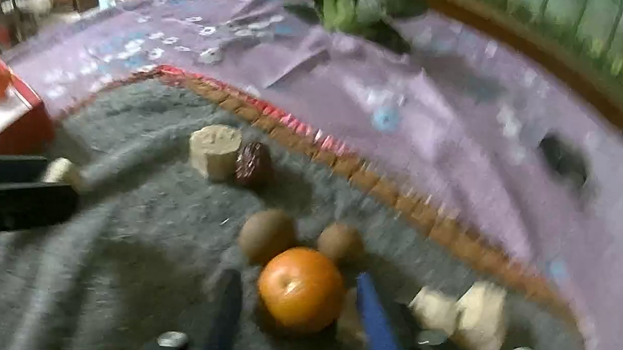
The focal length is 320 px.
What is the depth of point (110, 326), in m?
0.114
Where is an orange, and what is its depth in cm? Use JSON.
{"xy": [302, 289], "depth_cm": 11.1}
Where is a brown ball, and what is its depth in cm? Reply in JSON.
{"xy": [338, 243], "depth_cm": 13.2}
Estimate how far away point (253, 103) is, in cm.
20.8
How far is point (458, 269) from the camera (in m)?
0.147
